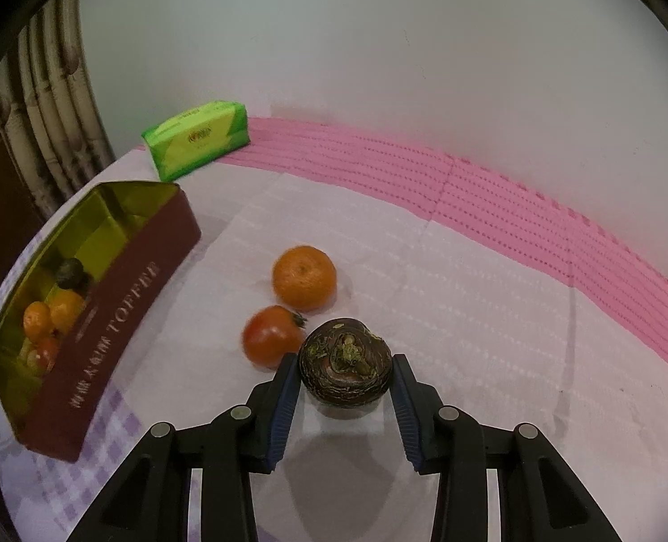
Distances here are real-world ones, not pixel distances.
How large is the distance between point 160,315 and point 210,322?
45mm

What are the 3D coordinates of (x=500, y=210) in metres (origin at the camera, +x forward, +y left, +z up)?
(0.237, -0.166, 0.064)

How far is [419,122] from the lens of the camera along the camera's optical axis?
0.299 metres

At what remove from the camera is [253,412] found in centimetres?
7.3

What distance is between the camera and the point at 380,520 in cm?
9.1

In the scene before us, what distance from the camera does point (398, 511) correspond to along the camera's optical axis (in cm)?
9.4

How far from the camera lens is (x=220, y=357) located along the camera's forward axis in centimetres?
14.9

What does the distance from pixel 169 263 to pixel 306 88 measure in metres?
0.311

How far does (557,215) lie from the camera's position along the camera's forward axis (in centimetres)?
23.6

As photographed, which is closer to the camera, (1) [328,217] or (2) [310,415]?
(2) [310,415]

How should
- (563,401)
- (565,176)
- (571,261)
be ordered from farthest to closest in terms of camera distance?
(565,176), (571,261), (563,401)

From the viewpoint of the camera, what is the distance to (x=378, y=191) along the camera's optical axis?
25.0 cm

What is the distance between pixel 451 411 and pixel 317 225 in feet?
0.579

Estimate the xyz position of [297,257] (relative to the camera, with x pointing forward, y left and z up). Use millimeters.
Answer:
(159, 21, 8)

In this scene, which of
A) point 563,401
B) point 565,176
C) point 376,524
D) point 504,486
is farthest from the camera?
point 565,176

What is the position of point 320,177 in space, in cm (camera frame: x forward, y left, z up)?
(26.8, 1.4, 9.5)

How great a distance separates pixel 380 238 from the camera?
20.9cm

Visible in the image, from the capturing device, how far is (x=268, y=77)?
0.348 m

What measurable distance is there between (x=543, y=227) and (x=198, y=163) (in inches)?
15.99

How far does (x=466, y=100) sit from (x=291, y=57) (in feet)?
0.811

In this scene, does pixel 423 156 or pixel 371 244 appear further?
pixel 423 156

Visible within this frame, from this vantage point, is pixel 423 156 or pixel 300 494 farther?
pixel 423 156

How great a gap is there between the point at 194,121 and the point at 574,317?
436 mm
